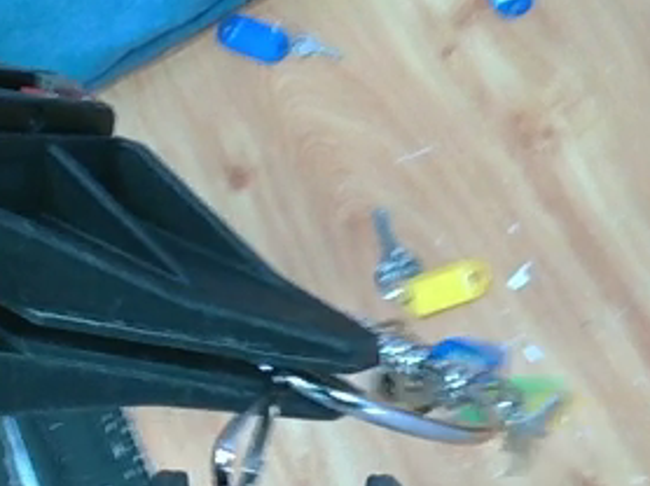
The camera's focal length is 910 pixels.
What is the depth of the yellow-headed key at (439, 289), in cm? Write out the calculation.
True span ≈ 4.7 cm
Endpoints: (402, 302), (486, 273)
Span in the image = √((486 − 402)² + (302 − 273)²) = 89 px
Distance = focal length × true span / span in the image = 910 × 4.7 / 89 = 48.1 cm
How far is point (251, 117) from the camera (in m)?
0.54
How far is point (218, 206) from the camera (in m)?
0.53
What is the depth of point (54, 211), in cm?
18.9
